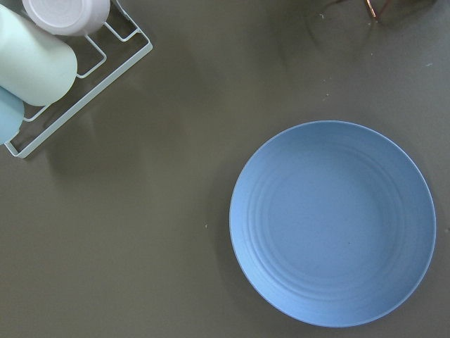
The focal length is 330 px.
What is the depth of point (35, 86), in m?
0.32
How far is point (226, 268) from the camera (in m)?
0.39
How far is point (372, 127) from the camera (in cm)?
40.2
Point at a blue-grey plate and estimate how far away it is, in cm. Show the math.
Location: (333, 218)
Endpoints: (230, 223), (435, 223)
Apparent size = 435 − 230 = 205 px
Real size ≈ 22.6 cm
Distance = focal length × real size / apparent size = 330 × 22.6 / 205 = 36.4 cm
